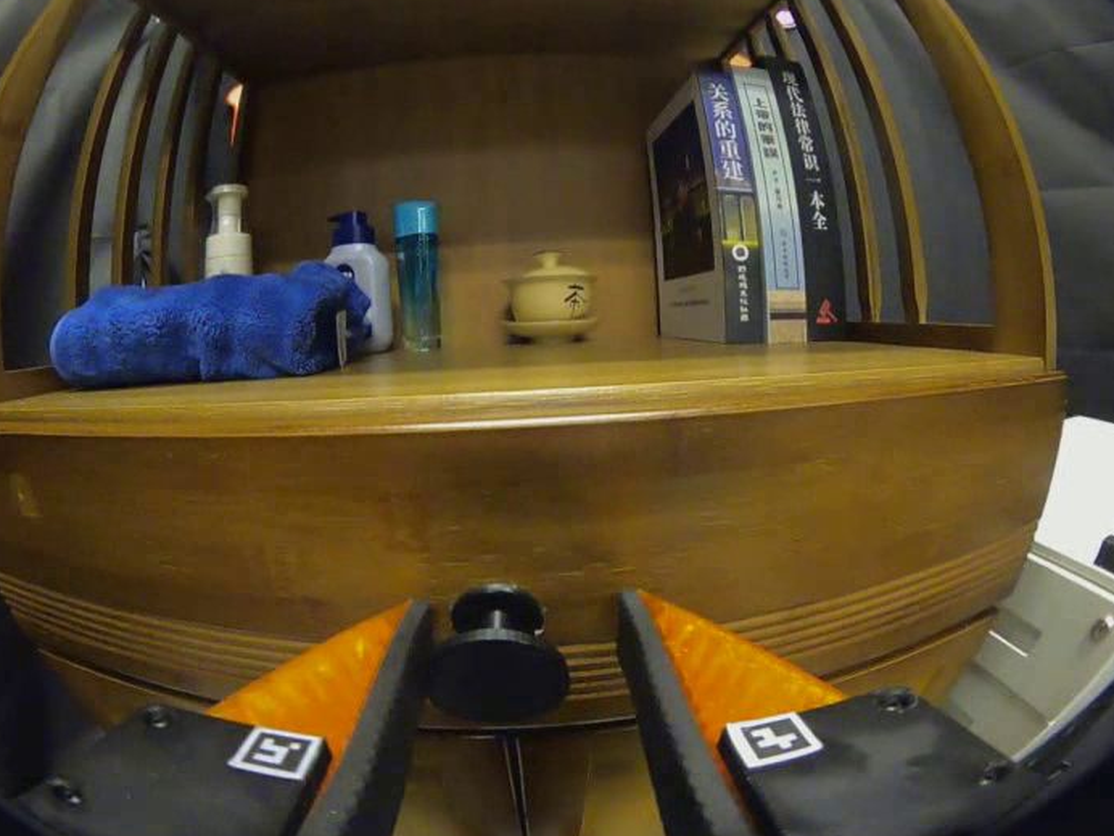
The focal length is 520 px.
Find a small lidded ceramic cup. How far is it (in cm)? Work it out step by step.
Pixel: (551, 297)
Opposite edges: (509, 295), (593, 295)
Span in pixels = 593 - 509 = 84 px
Actual span ≈ 7.5 cm
Depth = focal length × actual span / span in pixels = 520 × 7.5 / 84 = 46.4 cm
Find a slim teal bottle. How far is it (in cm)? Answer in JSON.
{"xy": [417, 274], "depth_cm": 45.0}
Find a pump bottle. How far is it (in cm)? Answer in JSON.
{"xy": [227, 232], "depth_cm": 40.8}
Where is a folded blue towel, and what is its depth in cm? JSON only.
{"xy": [205, 329], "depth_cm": 22.5}
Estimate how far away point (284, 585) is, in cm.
15.5
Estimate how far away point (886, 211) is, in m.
0.286
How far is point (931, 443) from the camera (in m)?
0.158
